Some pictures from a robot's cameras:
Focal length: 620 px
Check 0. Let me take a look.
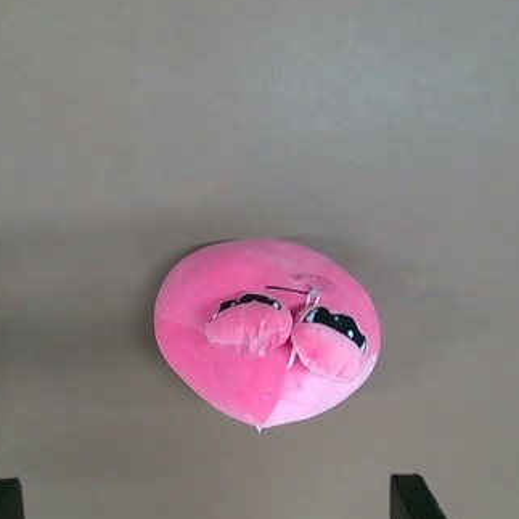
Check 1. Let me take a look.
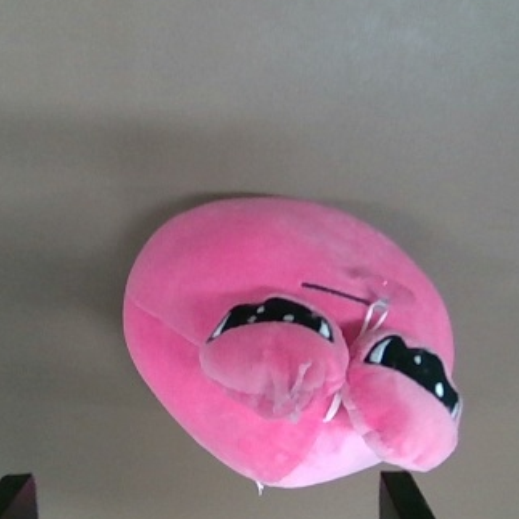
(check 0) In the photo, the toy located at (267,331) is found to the right of the gripper.
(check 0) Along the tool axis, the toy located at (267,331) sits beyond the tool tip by 9.4 inches.
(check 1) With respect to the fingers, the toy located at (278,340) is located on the right.
